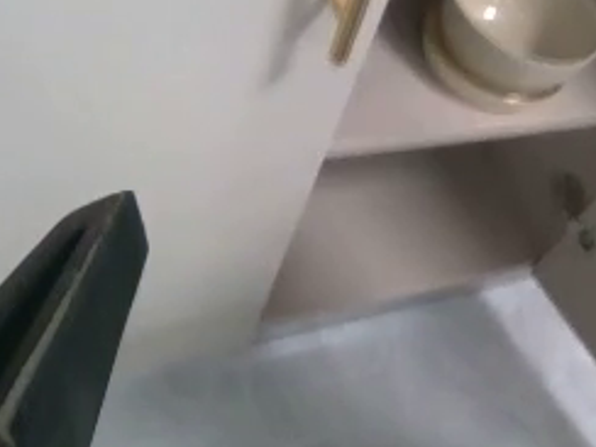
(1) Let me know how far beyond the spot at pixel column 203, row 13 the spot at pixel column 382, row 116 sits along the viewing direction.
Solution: Something like 8.0 in.
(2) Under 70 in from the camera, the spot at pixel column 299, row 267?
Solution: Yes.
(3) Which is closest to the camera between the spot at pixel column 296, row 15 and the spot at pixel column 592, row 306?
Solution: The spot at pixel column 296, row 15.
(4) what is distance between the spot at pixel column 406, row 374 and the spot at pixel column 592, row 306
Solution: Just about 9.4 in.
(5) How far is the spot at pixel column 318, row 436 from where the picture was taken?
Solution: 35.4 in, roughly.
